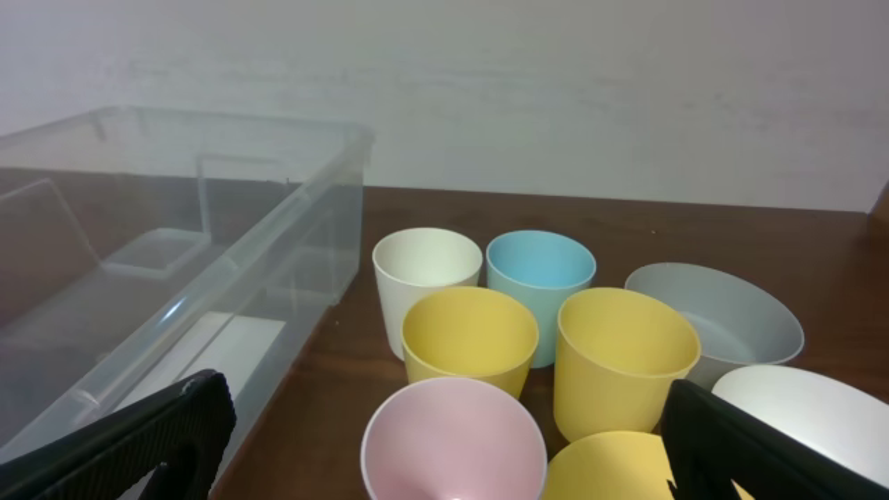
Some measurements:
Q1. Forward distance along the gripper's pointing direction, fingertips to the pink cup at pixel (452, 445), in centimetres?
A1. The forward offset of the pink cup at pixel (452, 445) from the gripper's fingertips along the gripper's pointing direction is 9.6 cm.

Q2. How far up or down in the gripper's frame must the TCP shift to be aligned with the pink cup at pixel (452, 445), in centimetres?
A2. In gripper coordinates, the vertical correction needed to align with the pink cup at pixel (452, 445) is 11.6 cm down.

